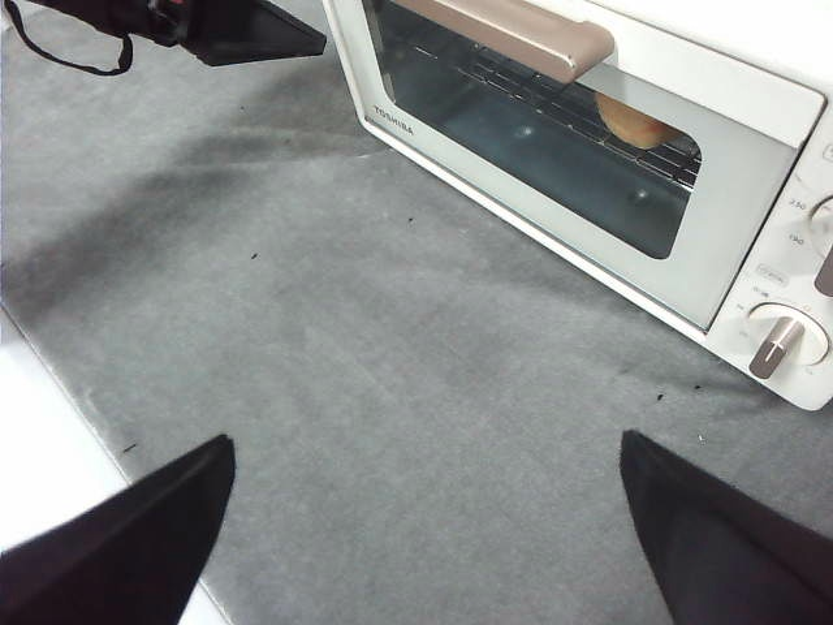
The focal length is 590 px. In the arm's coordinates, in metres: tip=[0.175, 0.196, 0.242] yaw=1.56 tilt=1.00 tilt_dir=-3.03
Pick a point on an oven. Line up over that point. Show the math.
Oven: at (768, 93)
Where the gripper would land: (506, 616)
Gap right in the picture ~ 0.116 m
Gap up in the picture ~ 0.134 m
Picture right, in the arm's axes = (cos(yaw), sin(yaw)) = (cos(1.56), sin(1.56)) = (0.011, 1.000)
Picture up, in the arm's axes = (-sin(yaw), cos(yaw)) = (-1.000, 0.011)
Move = gap right * picture right + gap up * picture up = 0.116 * (0.011, 1.000) + 0.134 * (-1.000, 0.011) = (-0.133, 0.117) m
Goal = tip + move = (0.175, 0.196) + (-0.133, 0.117) = (0.042, 0.313) m
Length of the move = sqrt((-0.133)**2 + 0.117**2) = 0.177 m
Lined up before moving (within 0.02 m)? 0.177 >= 0.02, so no
